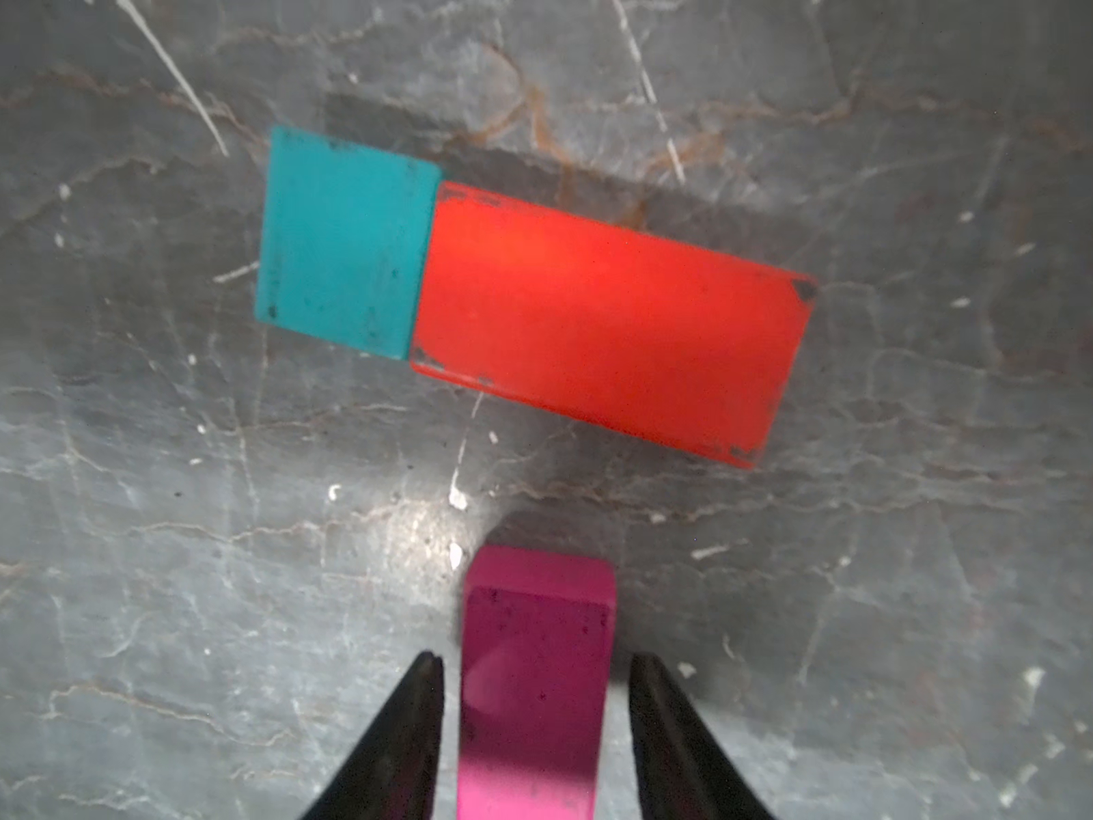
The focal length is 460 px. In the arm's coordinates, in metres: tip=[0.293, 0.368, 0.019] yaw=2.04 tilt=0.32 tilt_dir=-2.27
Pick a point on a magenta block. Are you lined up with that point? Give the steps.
Magenta block: pixel (540, 603)
Spot straight below the gripper: (545, 672)
Gap right in the picture ≈ 0.000 m
Gap up in the picture ≈ 0.019 m
Picture right, in the arm's axes = (cos(yaw), sin(yaw)) = (cos(2.04), sin(2.04)) = (-0.452, 0.892)
Picture up, in the arm's axes = (-sin(yaw), cos(yaw)) = (-0.892, -0.452)
Move = gap right × picture right + gap up × picture up = 0.000 × (-0.452, 0.892) + 0.019 × (-0.892, -0.452) = (-0.017, -0.009) m
Goal = tip + move = (0.293, 0.368) + (-0.017, -0.009) = (0.276, 0.359) m
Distance to move = √((-0.017)² + (-0.009)²) = 0.019 m
Lined up (within 0.02 m)? 0.019 < 0.02, so yes
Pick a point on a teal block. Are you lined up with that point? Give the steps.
Teal block: pixel (346, 241)
Spot straight below the gripper: (545, 672)
Gap right in the picture ≈ -0.031 m
Gap up in the picture ≈ 0.078 m
Picture right, in the arm's axes = (cos(yaw), sin(yaw)) = (cos(2.04), sin(2.04)) = (-0.452, 0.892)
Picture up, in the arm's axes = (-sin(yaw), cos(yaw)) = (-0.892, -0.452)
Move = gap right × picture right + gap up × picture up = -0.031 × (-0.452, 0.892) + 0.078 × (-0.892, -0.452) = (-0.056, -0.063) m
Goal = tip + move = (0.293, 0.368) + (-0.056, -0.063) = (0.237, 0.305) m
Distance to move = √((-0.056)² + (-0.063)²) = 0.084 m
Lined up (within 0.02 m)? 0.084 ≥ 0.02, so no
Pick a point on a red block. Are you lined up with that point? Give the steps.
Red block: pixel (609, 320)
Spot straight below the gripper: (545, 672)
Gap right in the picture ≈ 0.012 m
Gap up in the picture ≈ 0.067 m
Picture right, in the arm's axes = (cos(yaw), sin(yaw)) = (cos(2.04), sin(2.04)) = (-0.452, 0.892)
Picture up, in the arm's axes = (-sin(yaw), cos(yaw)) = (-0.892, -0.452)
Move = gap right × picture right + gap up × picture up = 0.012 × (-0.452, 0.892) + 0.067 × (-0.892, -0.452) = (-0.065, -0.020) m
Goal = tip + move = (0.293, 0.368) + (-0.065, -0.020) = (0.228, 0.348) m
Distance to move = √((-0.065)² + (-0.020)²) = 0.068 m
Lined up (within 0.02 m)? 0.068 ≥ 0.02, so no
